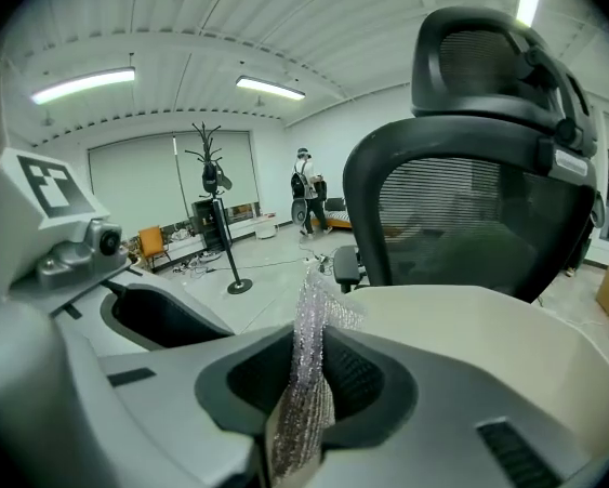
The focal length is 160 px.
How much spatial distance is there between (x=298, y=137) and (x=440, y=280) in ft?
14.49

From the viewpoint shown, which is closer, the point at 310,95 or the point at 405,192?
the point at 405,192

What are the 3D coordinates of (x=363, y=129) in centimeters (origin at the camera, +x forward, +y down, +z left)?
(260.8, -218.5, -110.2)

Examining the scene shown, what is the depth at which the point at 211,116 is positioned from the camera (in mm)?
2585

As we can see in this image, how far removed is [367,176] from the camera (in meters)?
0.15

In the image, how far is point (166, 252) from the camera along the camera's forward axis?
2640 millimetres

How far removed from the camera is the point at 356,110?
2551 mm

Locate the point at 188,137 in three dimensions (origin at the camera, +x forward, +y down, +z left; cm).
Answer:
(253.6, -208.8, 230.6)

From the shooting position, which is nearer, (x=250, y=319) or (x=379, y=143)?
(x=379, y=143)

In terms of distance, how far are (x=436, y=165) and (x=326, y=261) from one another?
1.97 m

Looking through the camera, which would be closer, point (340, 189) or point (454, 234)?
point (454, 234)

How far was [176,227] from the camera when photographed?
2.85 metres

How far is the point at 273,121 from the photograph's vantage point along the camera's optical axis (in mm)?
3514

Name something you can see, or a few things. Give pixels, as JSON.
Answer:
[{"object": "silvery mesh scrubber", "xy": [306, 374]}]

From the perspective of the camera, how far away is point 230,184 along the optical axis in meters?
1.52

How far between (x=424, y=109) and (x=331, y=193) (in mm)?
3636

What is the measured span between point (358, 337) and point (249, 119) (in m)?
4.39

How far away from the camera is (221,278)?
2.11 meters
